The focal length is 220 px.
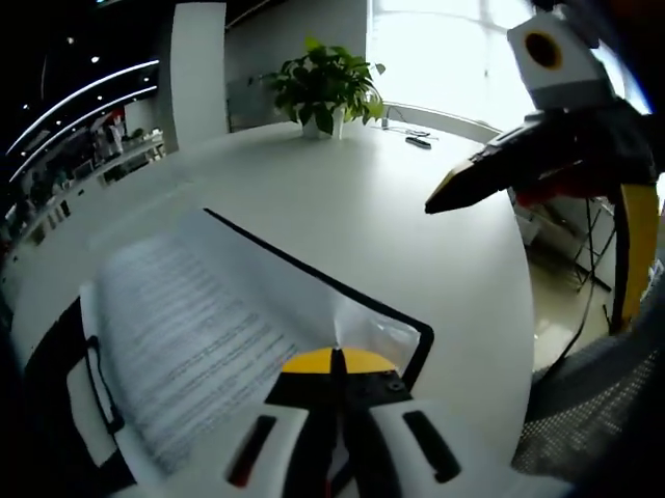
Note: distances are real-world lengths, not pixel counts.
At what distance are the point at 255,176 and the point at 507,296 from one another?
419 mm

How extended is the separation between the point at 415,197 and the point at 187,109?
2.763 m

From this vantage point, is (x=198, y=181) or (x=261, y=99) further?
(x=261, y=99)

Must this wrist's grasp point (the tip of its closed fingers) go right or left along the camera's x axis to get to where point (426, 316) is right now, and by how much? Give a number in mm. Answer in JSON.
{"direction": "right", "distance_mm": 65}

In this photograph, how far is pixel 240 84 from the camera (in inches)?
91.87

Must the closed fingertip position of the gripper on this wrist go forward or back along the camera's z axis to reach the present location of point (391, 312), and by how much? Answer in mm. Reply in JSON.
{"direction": "forward", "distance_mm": 38}

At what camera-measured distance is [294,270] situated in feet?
0.571

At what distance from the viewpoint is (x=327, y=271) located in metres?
0.188

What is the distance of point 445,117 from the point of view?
1.591 meters

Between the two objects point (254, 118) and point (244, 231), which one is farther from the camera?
point (254, 118)

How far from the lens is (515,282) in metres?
0.176

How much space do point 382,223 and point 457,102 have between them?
2.137m

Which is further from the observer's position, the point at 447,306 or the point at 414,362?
the point at 447,306

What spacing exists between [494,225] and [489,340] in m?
0.210

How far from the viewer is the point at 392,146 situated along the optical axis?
0.606 meters

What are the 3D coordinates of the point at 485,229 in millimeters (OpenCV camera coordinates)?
(209, -27, 254)

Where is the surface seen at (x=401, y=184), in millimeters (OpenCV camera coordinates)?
(114, -112, 356)

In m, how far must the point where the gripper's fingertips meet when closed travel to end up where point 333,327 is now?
0.021

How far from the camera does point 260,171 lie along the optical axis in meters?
0.392

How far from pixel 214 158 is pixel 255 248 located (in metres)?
0.491

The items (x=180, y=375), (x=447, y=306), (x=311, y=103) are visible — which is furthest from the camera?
(x=311, y=103)

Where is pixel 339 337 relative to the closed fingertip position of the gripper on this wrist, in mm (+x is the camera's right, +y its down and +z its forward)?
(-1, -3, 13)

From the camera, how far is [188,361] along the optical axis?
10.2cm

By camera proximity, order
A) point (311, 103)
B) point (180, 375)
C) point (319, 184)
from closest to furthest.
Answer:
1. point (180, 375)
2. point (319, 184)
3. point (311, 103)

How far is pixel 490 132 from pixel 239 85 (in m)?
3.300

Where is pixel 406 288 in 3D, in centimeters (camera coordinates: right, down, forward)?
(5.9, 3.3, 17.4)

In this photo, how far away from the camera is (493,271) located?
19.0 centimetres
